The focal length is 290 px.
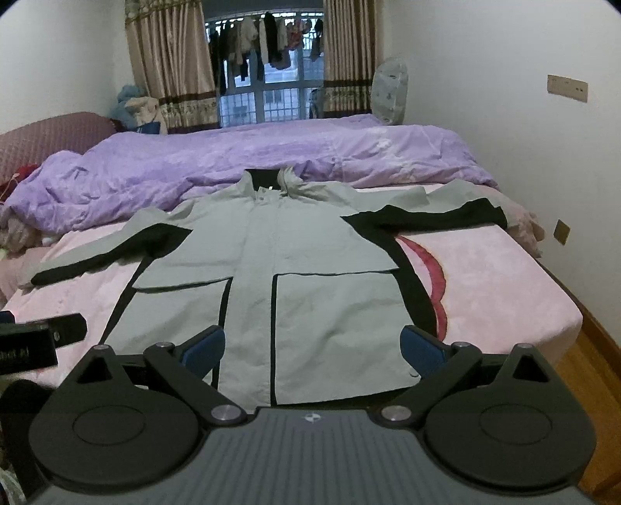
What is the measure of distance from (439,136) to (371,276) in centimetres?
88.3

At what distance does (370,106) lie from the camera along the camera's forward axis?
2.50 meters

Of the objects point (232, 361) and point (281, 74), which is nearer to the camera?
point (232, 361)

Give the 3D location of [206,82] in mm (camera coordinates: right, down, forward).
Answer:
(-936, -1585, 2101)

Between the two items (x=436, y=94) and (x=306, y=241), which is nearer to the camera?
(x=306, y=241)

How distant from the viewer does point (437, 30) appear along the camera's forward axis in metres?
1.47

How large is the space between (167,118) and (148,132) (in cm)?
22.9

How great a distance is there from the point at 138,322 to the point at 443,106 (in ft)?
7.27

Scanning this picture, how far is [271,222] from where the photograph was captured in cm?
61.3

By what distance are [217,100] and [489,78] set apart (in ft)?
7.38

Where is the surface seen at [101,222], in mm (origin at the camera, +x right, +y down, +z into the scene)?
(-651, -118, 715)

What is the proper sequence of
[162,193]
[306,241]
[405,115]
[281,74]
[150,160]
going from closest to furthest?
1. [306,241]
2. [162,193]
3. [150,160]
4. [405,115]
5. [281,74]

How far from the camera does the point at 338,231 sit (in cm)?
58.0

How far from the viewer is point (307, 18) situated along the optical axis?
2.42m

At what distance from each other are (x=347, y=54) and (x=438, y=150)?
2006 mm

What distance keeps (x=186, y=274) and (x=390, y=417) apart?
0.49 meters

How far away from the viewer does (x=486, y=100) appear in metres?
1.29

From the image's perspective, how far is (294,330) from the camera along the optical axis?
36.6 centimetres

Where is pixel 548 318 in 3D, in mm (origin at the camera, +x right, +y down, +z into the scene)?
(383, 94, 344)

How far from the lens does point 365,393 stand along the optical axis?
0.961 feet

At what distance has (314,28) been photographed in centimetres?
251.7

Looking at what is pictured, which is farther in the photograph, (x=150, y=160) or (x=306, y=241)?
(x=150, y=160)

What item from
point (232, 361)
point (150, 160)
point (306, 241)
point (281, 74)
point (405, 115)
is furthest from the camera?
point (281, 74)
